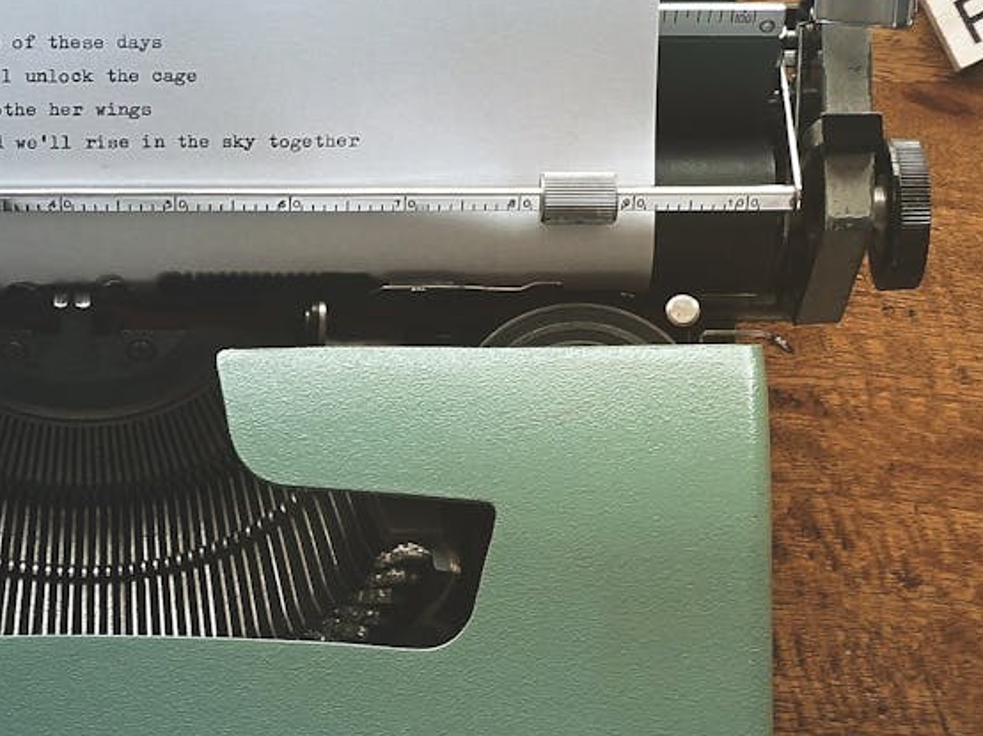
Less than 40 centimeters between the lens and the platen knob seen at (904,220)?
no
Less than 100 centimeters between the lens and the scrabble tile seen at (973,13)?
yes
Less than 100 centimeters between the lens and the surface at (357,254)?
yes
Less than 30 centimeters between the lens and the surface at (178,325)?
no
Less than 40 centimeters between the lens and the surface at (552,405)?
no
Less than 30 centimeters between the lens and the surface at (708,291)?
no
